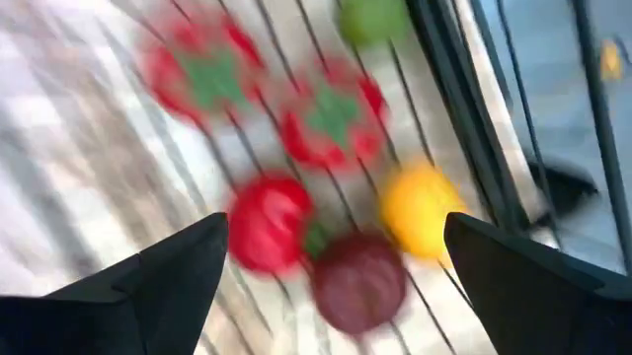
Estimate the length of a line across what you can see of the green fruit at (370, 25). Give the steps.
True size ≈ 4.4 cm
Opposite edges: (338, 25), (409, 25)
Size in the image = 409 - 338 = 71 px
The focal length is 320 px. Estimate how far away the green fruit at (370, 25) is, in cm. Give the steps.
Depth = focal length · true size / size in the image = 320 · 4.4 / 71 = 19.8 cm
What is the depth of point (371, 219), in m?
0.262
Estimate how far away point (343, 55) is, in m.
0.233
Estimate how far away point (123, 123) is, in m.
0.237
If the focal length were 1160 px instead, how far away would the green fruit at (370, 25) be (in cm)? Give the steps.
Depth = focal length · true size / size in the image = 1160 · 4.4 / 71 = 71.9 cm
